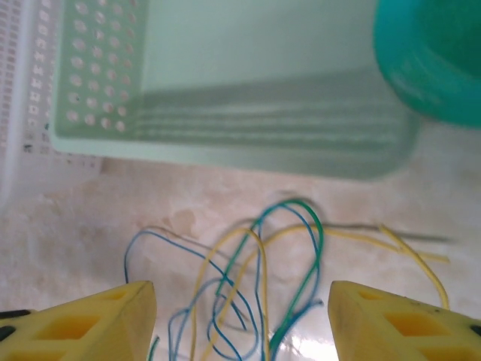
Q1. Is the white basket at column 34, row 169 positioned less than 400 millimetres from the arm's fingertips? Answer yes or no.
A1. Yes

Q2. Report the distance the light green basket at column 267, row 84 lies ahead of the fingertips along the gripper's heading. Tell me briefly.
A2. 171 millimetres in the pointing direction.

Q3. what correction lines the end effector up with the light green basket at column 267, row 84? horizontal and vertical
Tell me briefly.
A3. 21 millimetres right and 42 millimetres up, then it's aligned.

